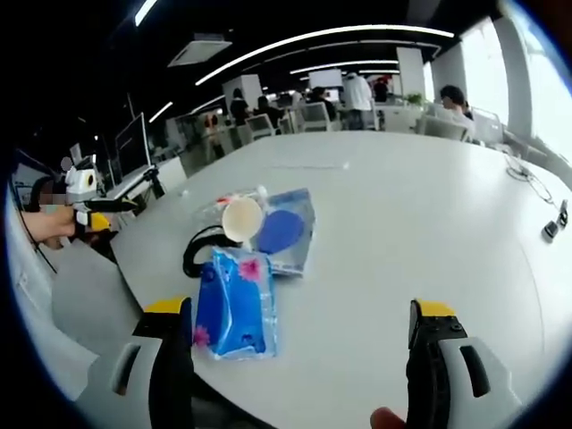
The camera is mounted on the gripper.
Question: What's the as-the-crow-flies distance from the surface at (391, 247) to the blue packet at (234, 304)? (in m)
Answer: Looks like 0.234 metres.

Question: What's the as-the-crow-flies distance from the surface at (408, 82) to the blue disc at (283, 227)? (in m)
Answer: Looks like 5.846 metres.

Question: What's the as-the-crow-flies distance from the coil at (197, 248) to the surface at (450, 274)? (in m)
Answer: Looks like 0.444 metres.

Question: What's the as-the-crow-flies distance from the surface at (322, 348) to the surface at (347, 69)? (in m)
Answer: Looks like 5.927 metres.

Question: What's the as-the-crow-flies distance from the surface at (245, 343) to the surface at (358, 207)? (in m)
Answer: Looks like 0.310 metres.

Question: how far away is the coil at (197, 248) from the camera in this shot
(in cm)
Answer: It's roughly 34.0 centimetres from the lens.

